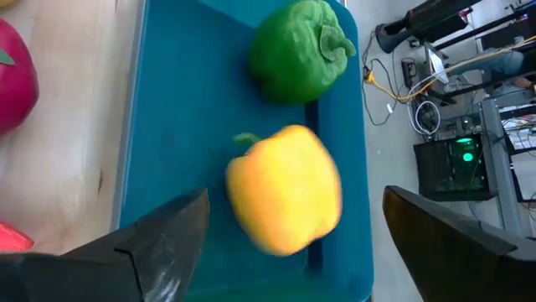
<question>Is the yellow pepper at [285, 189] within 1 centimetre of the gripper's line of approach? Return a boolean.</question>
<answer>False</answer>
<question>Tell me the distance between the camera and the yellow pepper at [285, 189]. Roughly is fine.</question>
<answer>17 centimetres.</answer>
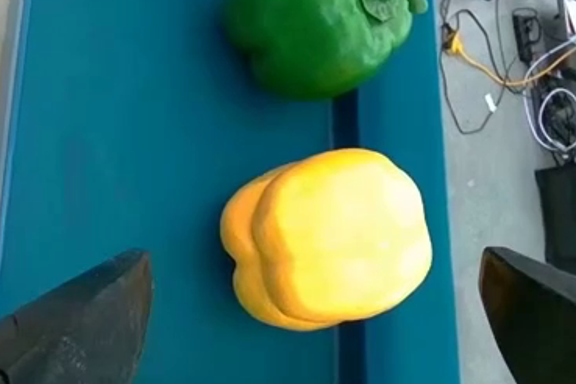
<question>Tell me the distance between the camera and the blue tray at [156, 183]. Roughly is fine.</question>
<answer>22 centimetres.</answer>
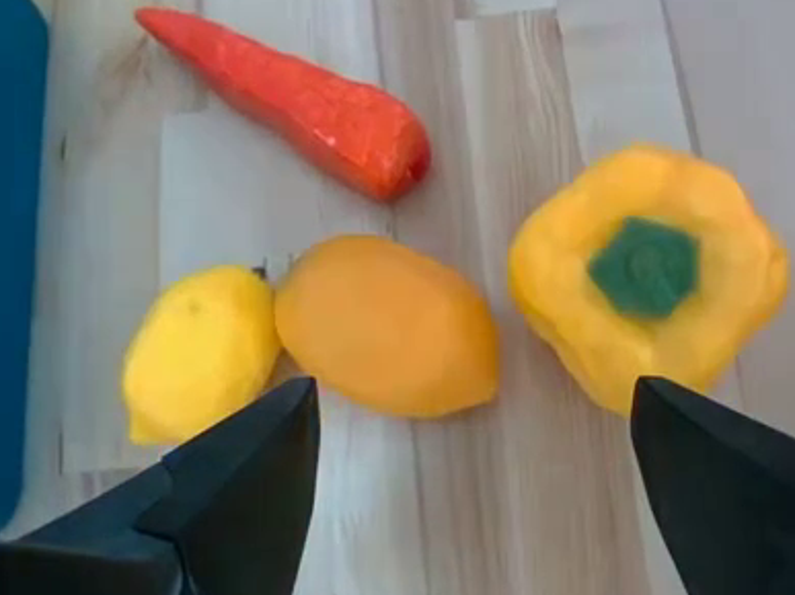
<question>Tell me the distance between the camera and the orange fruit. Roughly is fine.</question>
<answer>20 centimetres.</answer>
